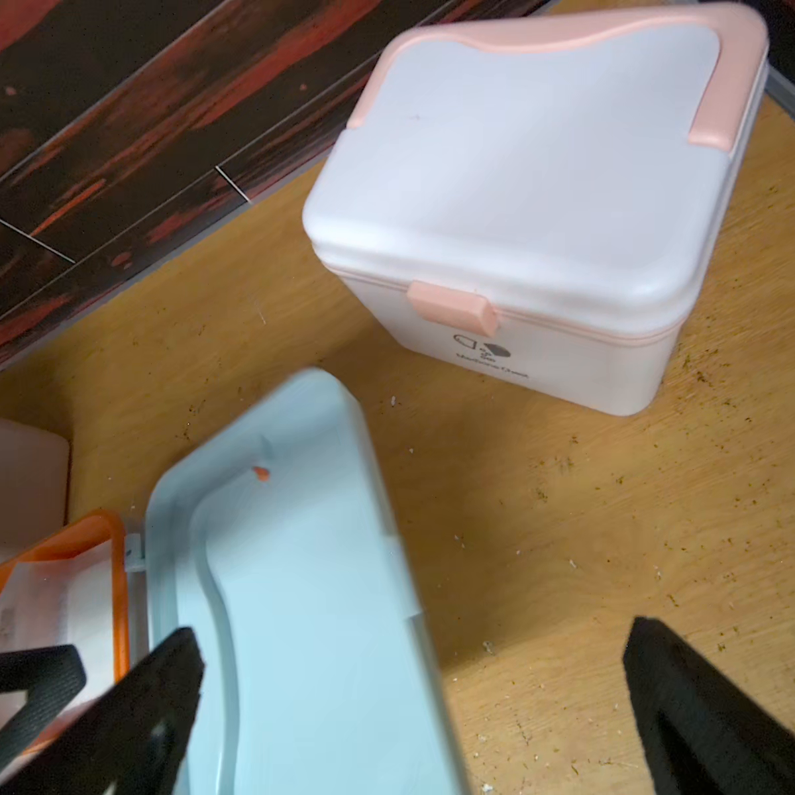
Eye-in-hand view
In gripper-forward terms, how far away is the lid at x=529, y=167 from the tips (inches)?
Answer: 6.5
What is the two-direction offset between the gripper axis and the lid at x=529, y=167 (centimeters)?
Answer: right by 5.5, then up by 8.3
